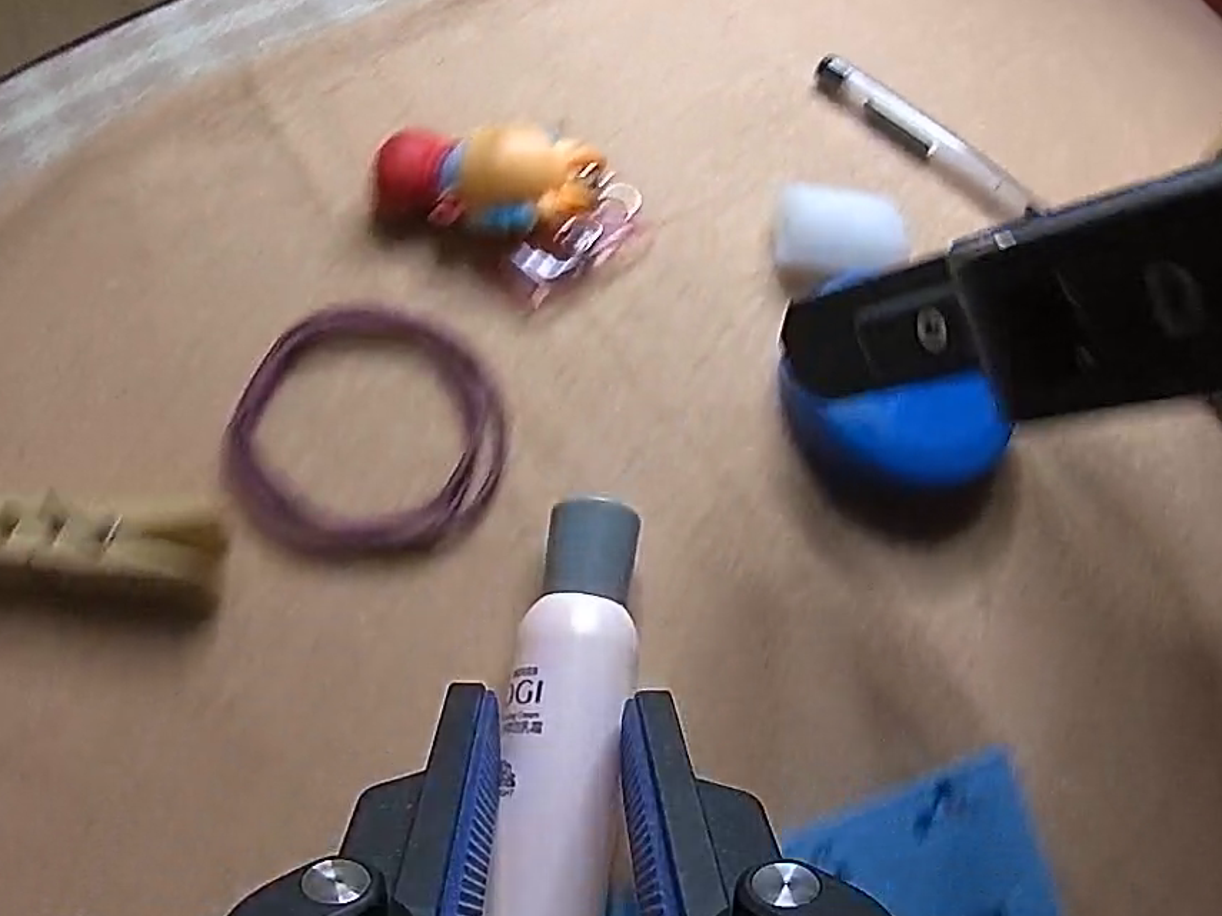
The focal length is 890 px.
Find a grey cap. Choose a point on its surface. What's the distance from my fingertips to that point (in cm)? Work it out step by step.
Where the fingertips would meet: pixel (550, 708), depth ≈ 13.1 cm
Grey cap: pixel (592, 550), depth ≈ 13.4 cm
Ahead = object depth - fingertip depth = 13.4 - 13.1 = 0.3 cm
Right of the fingertips ≈ 0.6 cm
Down from the fingertips ≈ -2.4 cm
Distance = sqrt(ahead^2 + right^2 + down^2) = sqrt(0.3^2 + 0.6^2 + (-2.4)^2) = 2.5 cm
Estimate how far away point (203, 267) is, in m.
0.192
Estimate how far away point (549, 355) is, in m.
0.186
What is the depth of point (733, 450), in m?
0.179
